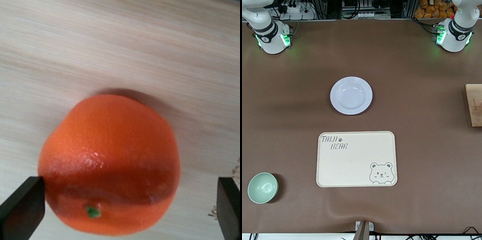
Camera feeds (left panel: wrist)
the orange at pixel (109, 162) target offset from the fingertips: left 1 cm; up 3 cm; back 3 cm
